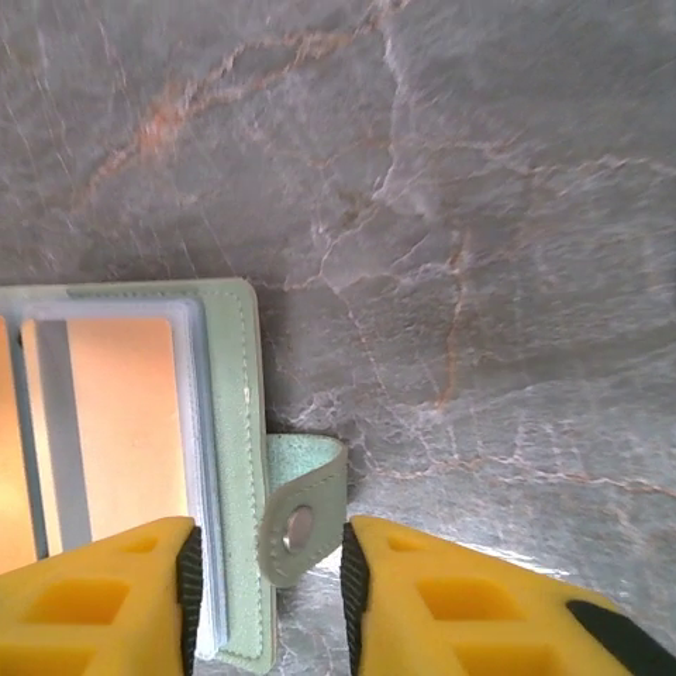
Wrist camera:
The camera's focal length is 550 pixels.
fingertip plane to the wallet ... 0.067 m
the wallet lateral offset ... Left 0.071 m
